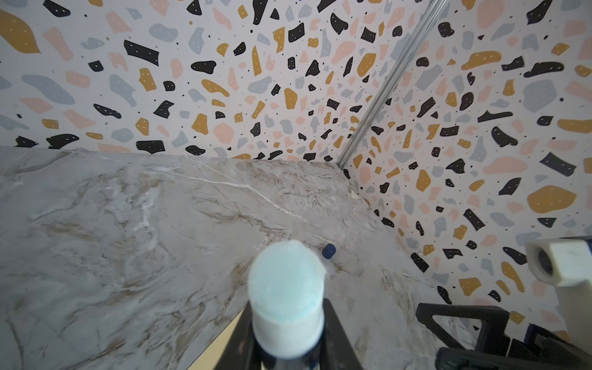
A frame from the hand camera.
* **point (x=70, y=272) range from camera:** 29.1 centimeters
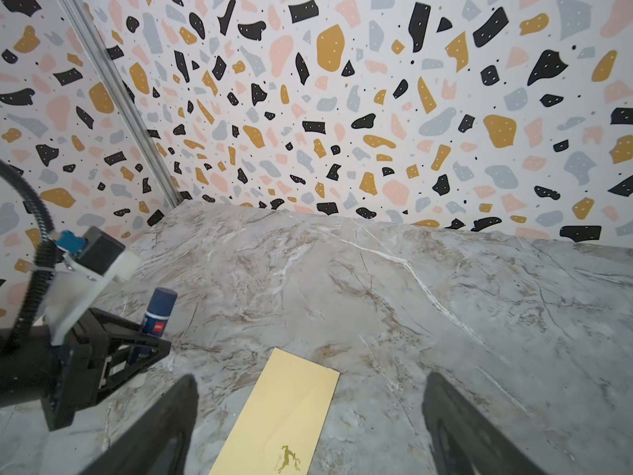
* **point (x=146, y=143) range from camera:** 76.4 centimeters
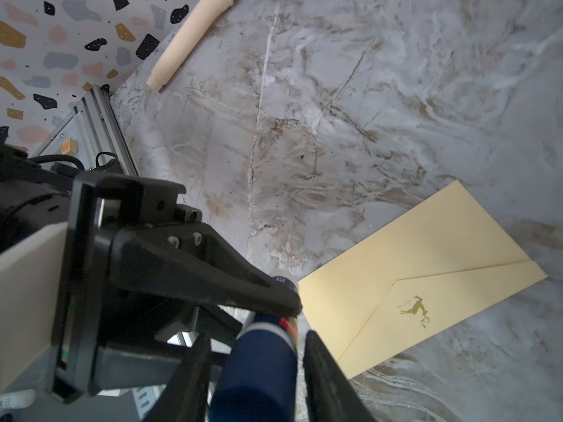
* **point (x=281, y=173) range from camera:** 33.9 centimeters
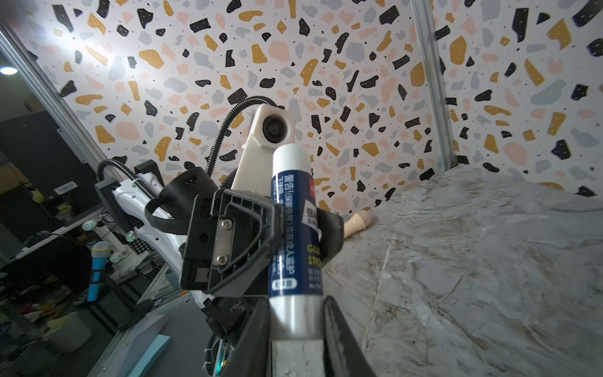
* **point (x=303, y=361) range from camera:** 39.6 centimeters
